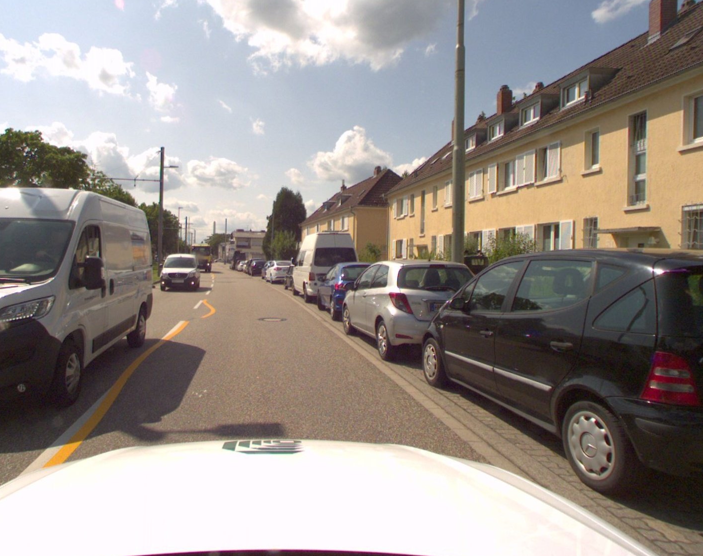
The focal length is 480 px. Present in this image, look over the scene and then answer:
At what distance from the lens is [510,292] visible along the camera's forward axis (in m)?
4.65

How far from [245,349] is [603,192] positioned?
14.0 meters

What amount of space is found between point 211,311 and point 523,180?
1423cm

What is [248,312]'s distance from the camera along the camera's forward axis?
13.5 metres

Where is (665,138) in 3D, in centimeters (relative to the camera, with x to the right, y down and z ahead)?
(834, -383, 1516)

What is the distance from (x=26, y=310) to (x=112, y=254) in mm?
1627

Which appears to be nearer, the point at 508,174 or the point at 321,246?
the point at 321,246

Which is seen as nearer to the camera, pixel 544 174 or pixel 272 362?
pixel 272 362

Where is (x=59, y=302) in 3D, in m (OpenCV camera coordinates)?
(-3.16, 0.27, 4.73)

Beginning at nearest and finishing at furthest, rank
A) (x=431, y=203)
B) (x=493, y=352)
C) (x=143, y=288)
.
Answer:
(x=493, y=352) < (x=143, y=288) < (x=431, y=203)

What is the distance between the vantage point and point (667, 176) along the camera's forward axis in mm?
15133

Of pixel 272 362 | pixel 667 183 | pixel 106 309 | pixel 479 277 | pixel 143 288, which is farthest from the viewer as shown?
pixel 667 183

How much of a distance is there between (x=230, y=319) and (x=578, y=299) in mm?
9260

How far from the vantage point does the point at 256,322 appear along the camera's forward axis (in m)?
11.3

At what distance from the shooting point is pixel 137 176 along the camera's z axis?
34.6 m

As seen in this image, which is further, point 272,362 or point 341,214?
point 341,214

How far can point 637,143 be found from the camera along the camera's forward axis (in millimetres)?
16317

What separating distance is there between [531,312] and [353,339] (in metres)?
5.29

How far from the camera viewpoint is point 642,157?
53.4 feet

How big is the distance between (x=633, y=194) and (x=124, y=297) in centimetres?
1526

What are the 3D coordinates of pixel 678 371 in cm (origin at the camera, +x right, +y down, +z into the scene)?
(179, 51, 321)

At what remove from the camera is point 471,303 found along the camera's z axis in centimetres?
540

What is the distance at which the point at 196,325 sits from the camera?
10646 millimetres
